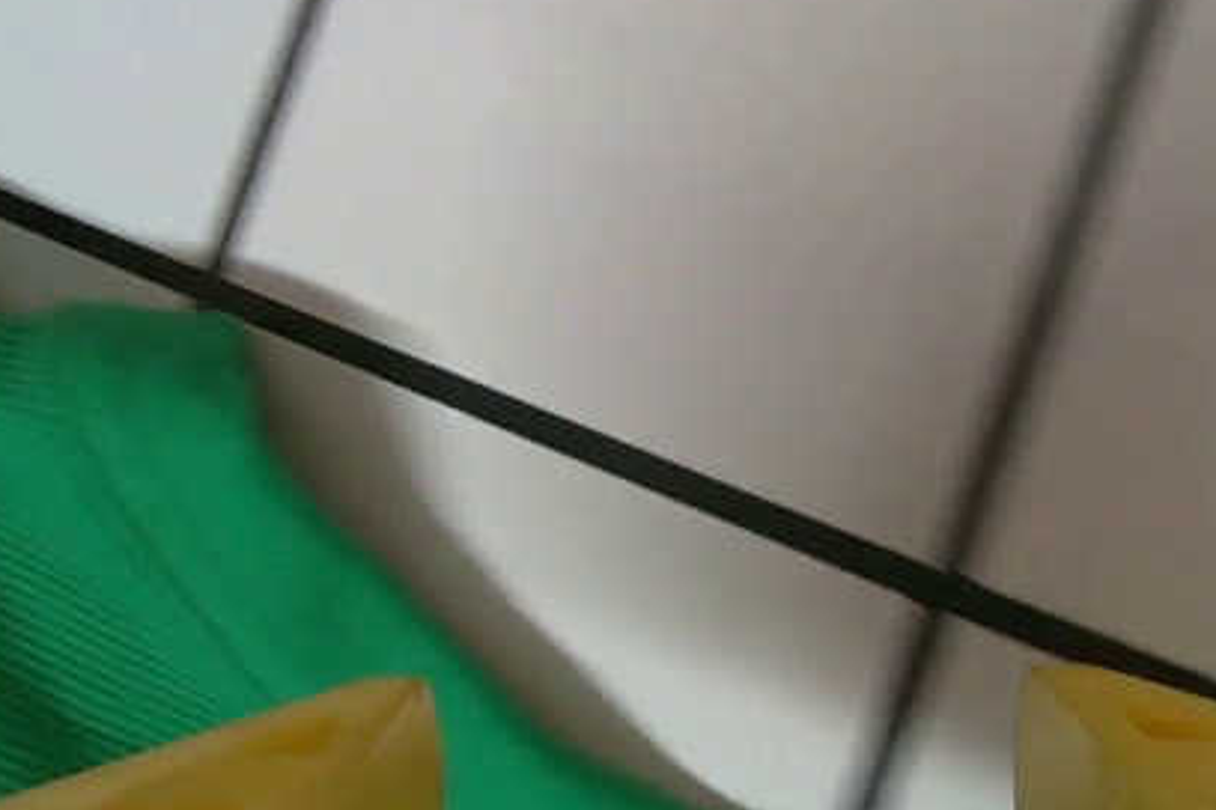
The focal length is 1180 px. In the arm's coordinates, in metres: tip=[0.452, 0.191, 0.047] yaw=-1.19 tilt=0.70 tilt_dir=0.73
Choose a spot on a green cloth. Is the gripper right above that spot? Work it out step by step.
Green cloth: pixel (37, 558)
Spot straight below the gripper: (808, 681)
Error right in the picture ≈ -0.099 m
Error up in the picture ≈ 0.014 m
Picture right, in the arm's axes = (cos(yaw), sin(yaw)) = (cos(-1.19), sin(-1.19)) = (0.372, -0.928)
Picture up, in the arm's axes = (-sin(yaw), cos(yaw)) = (0.928, 0.372)
Move = error right × picture right + error up × picture up = -0.099 × (0.372, -0.928) + 0.014 × (0.928, 0.372) = (-0.024, 0.097) m
Goal = tip + move = (0.452, 0.191) + (-0.024, 0.097) = (0.428, 0.288) m
Distance to move = √((-0.024)² + 0.097²) = 0.100 m
Lined up (within 0.02 m)? 0.100 ≥ 0.02, so no
